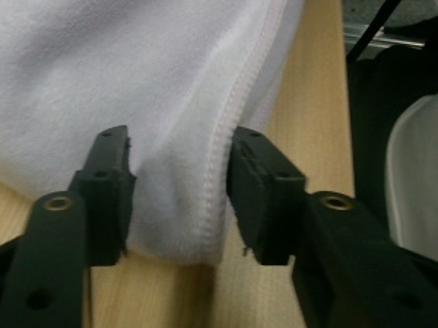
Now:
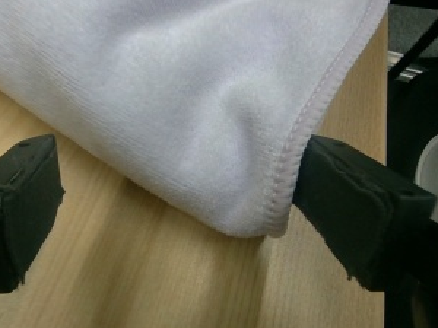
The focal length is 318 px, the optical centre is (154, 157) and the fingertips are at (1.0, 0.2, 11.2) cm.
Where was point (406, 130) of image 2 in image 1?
[374, 111]
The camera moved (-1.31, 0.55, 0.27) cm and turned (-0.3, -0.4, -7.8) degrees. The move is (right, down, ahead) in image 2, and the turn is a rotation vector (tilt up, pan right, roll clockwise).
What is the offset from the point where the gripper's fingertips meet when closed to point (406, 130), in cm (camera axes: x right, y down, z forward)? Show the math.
Same point in image 1: (374, 111)
Lens distortion: small
Without the rotation = (374, 111) rotated by (0.3, 0.4, 7.8) degrees = (382, 140)
Shift in x = 382 - 406 = -24 px
Pixels from centre = 382 - 154 = 228 px
Depth = (focal length * move right - pixels from centre * move ahead) / shift = (318 * (-1.31) - 228 * 0.27) / (-24) = (-416.58 - 61.56) / (-24) = -478.14 / (-24) = 19.9 cm
Right of the camera: about 15.9 cm
Down from the camera: about -1.7 cm
From the fingertips = (right, down, depth) - fingertips = (15.9, -1.7, 19.9) - (1.0, 0.2, 11.2) = (14.9, -1.9, 8.7) cm
Is that point where the fingertips would close? no
